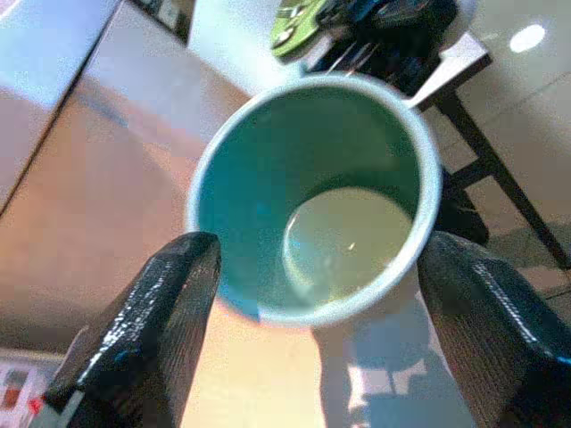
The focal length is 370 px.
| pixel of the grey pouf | Can't see any grey pouf |
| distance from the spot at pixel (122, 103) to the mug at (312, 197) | 0.144 meters |
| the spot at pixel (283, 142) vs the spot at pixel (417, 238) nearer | The spot at pixel (417, 238) |
